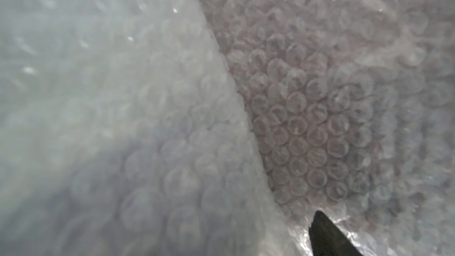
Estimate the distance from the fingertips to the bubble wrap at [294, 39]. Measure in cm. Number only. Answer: 8.5
